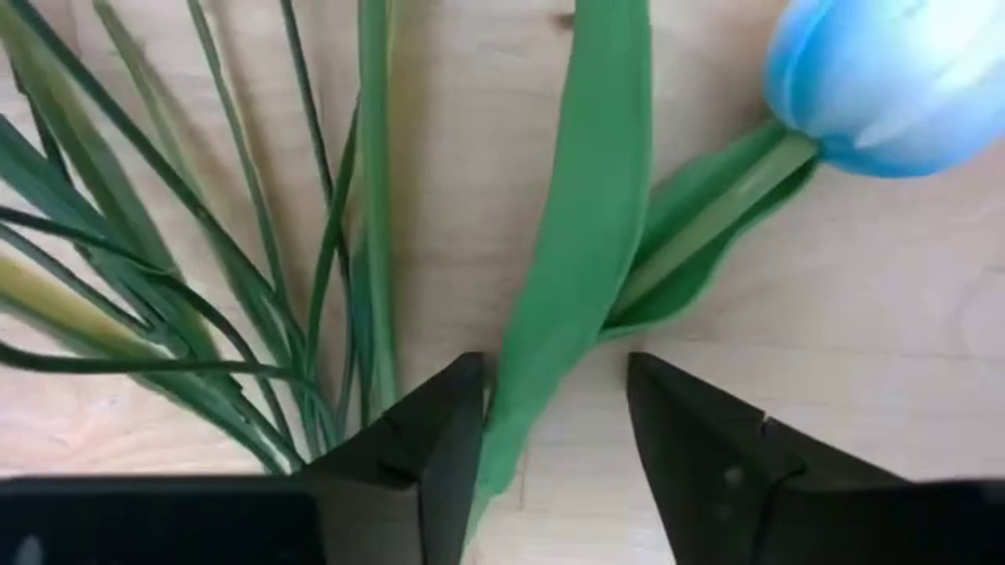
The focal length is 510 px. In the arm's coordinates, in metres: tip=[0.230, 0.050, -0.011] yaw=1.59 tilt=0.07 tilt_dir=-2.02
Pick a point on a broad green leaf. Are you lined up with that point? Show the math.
Broad green leaf: pixel (573, 269)
Spot straight below the gripper: (554, 372)
Offset right in the image ≈ 0.002 m
Offset up in the image ≈ 0.026 m
Image right, in the arm's axes = (cos(yaw), sin(yaw)) = (cos(1.59), sin(1.59)) = (-0.019, 1.000)
Image up, in the arm's axes = (-sin(yaw), cos(yaw)) = (-1.000, -0.019)
Move = offset right * image right + offset up * image up = 0.002 * (-0.019, 1.000) + 0.026 * (-1.000, -0.019) = (-0.026, 0.002) m
Goal = tip + move = (0.230, 0.050) + (-0.026, 0.002) = (0.204, 0.052) m
Length of the move = sqrt((-0.026)^2 + 0.002^2) = 0.026 m
Lined up (within 0.02 m)? 0.026 >= 0.02, so no
